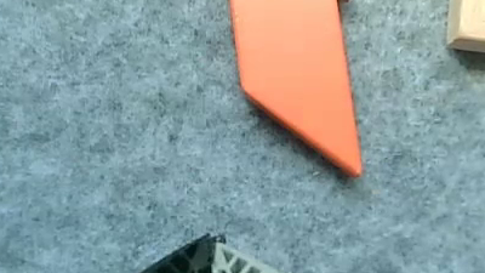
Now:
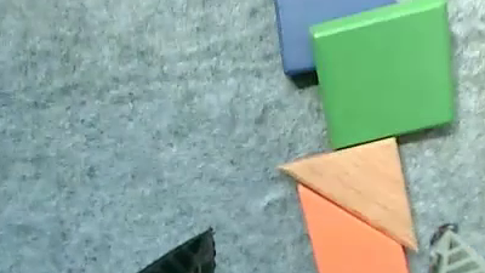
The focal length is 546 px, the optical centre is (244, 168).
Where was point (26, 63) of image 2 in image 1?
out of view
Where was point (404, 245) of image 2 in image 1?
out of view
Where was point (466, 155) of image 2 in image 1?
out of view
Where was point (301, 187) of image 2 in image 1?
out of view
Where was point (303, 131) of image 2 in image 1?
out of view
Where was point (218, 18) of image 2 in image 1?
out of view
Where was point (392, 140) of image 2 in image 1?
out of view
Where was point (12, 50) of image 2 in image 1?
out of view
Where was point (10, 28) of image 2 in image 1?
out of view
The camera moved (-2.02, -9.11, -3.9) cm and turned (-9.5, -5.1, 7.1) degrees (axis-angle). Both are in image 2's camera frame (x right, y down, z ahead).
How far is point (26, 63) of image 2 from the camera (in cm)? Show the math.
Match in image 1: out of view, so can't triangulate
Depth by eye ≈ 17.4 cm
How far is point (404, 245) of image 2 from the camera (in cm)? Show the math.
Match in image 1: out of view, so can't triangulate
Depth by eye ≈ 16.1 cm
